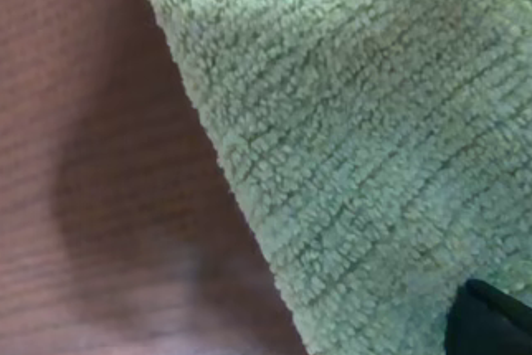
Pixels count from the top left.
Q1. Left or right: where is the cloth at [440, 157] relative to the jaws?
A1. Right.

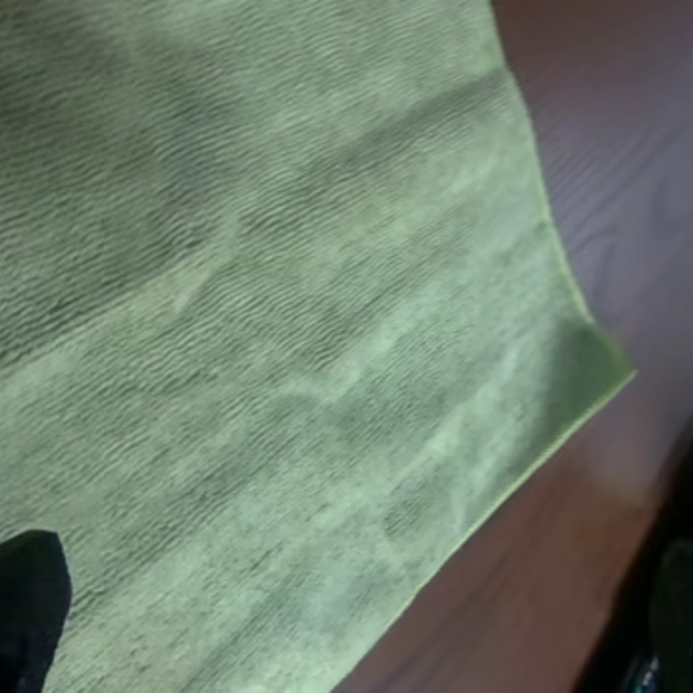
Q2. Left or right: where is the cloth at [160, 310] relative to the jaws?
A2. Left.

